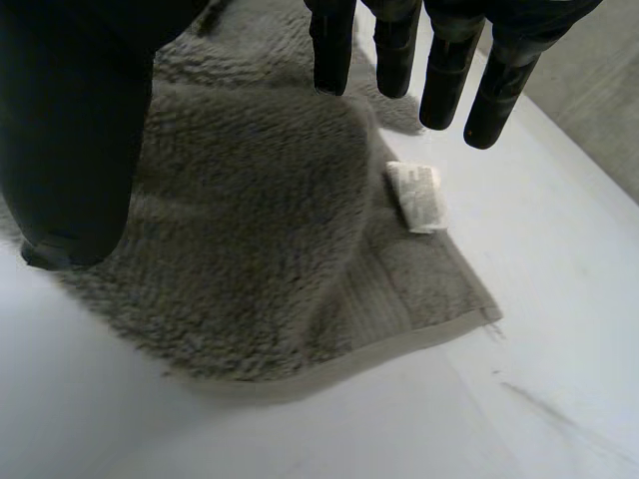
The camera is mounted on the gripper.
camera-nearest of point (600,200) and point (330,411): point (330,411)
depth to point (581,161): 52.5 cm
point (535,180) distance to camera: 37.0 cm
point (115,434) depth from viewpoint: 9.8 cm
